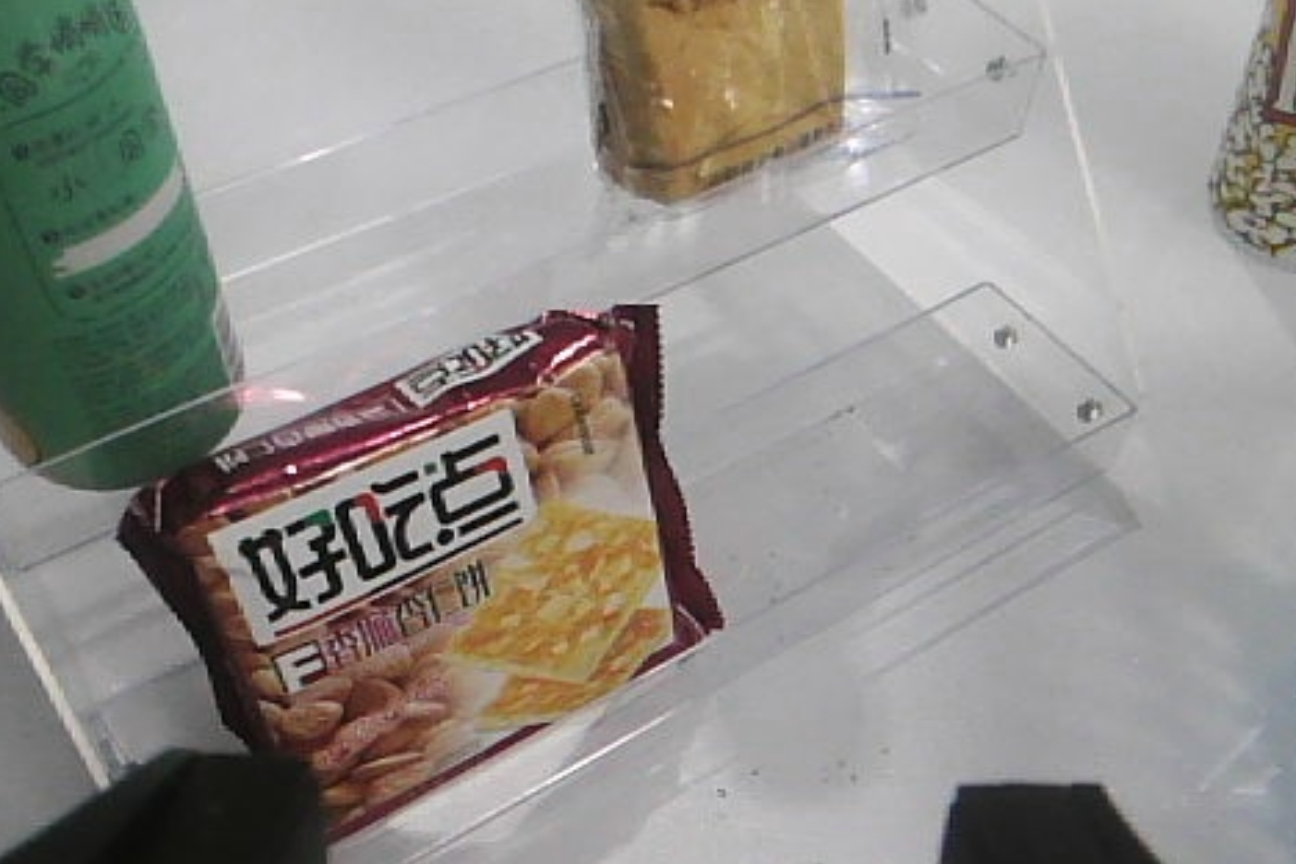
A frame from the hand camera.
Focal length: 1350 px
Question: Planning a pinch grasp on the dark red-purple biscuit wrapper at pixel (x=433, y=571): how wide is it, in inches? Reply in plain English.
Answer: To fit around the dark red-purple biscuit wrapper at pixel (x=433, y=571), the fingers should spread 5.4 inches.

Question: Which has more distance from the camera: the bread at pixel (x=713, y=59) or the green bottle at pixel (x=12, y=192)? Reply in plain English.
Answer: Between the bread at pixel (x=713, y=59) and the green bottle at pixel (x=12, y=192), the one that lies farther from the camera is the bread.

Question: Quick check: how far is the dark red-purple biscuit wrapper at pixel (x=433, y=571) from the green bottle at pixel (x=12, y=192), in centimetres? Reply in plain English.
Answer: The segment joining the dark red-purple biscuit wrapper at pixel (x=433, y=571) and the green bottle at pixel (x=12, y=192) has a length of 13.0 centimetres.

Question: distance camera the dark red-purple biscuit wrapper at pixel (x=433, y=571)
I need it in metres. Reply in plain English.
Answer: The range from the camera to the dark red-purple biscuit wrapper at pixel (x=433, y=571) is 0.353 metres.

